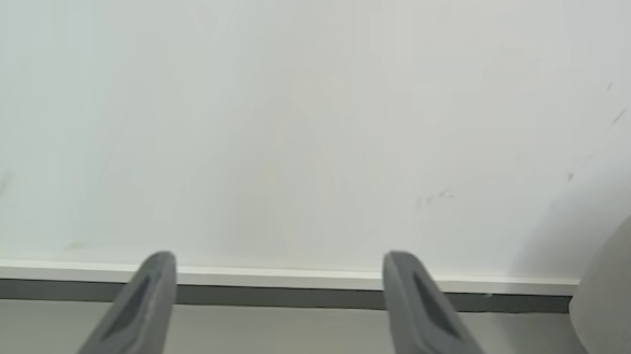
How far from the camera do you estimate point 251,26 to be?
599 mm

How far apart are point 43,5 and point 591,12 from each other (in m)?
0.609

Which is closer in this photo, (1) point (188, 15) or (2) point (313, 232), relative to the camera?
(1) point (188, 15)

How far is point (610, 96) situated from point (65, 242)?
736mm

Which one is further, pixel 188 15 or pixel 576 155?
pixel 576 155

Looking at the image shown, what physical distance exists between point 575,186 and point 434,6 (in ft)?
1.112

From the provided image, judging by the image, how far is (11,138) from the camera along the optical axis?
609 mm

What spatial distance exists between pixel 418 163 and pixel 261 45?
254mm

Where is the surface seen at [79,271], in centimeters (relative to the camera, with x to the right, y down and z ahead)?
(-33.0, 13.2, 70.5)

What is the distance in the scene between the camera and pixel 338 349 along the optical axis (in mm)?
745

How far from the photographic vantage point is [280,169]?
26.94 inches

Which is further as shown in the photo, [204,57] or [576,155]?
[576,155]

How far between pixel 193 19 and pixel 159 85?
8.3cm

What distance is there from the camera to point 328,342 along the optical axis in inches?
29.55

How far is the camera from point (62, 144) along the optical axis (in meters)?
0.624

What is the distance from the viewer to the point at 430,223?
75.8 cm

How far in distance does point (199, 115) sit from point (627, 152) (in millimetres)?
573

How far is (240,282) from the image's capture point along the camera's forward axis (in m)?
0.750

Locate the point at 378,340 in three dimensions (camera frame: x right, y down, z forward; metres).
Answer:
(0.095, 0.243, 0.762)

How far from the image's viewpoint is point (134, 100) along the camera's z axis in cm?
61.5

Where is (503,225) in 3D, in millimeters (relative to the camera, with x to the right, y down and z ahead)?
(272, 72, 778)
